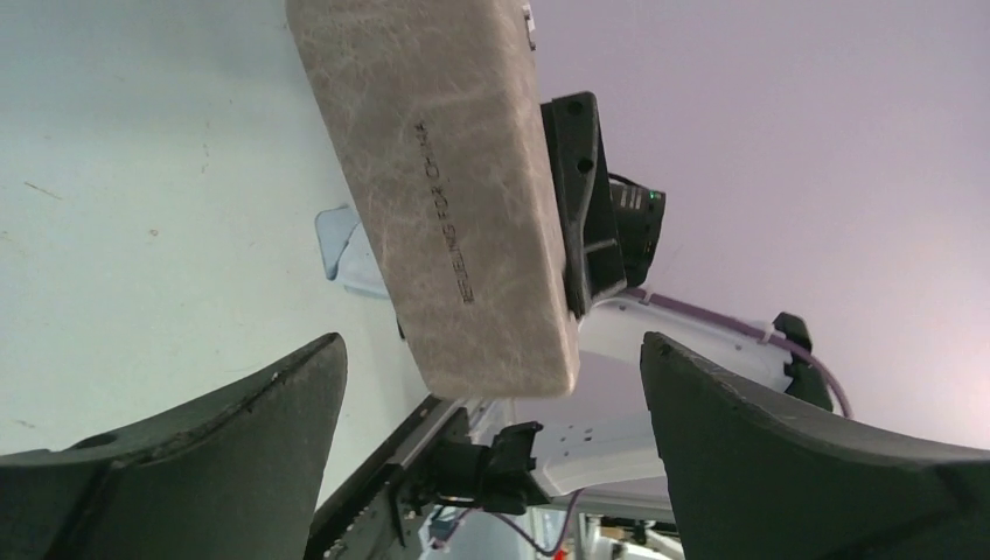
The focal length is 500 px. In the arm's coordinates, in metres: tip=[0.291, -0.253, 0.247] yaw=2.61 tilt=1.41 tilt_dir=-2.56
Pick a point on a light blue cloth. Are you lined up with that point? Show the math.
Light blue cloth: pixel (348, 261)
Where the gripper would land if lowered straight down: (5, 358)
Offset right in the picture ≈ 0.244 m
Offset up in the picture ≈ 0.102 m
Picture right, in the arm's axes = (cos(yaw), sin(yaw)) = (cos(2.61), sin(2.61)) = (-0.862, 0.507)
Picture up, in the arm's axes = (-sin(yaw), cos(yaw)) = (-0.507, -0.862)
Move = offset right × picture right + offset up × picture up = 0.244 × (-0.862, 0.507) + 0.102 × (-0.507, -0.862) = (-0.262, 0.036) m
New position = tip + move = (0.291, -0.253) + (-0.262, 0.036) = (0.029, -0.217) m
Distance to move = √((-0.262)² + 0.036²) = 0.264 m
Lined up (within 0.02 m)? 0.264 ≥ 0.02, so no
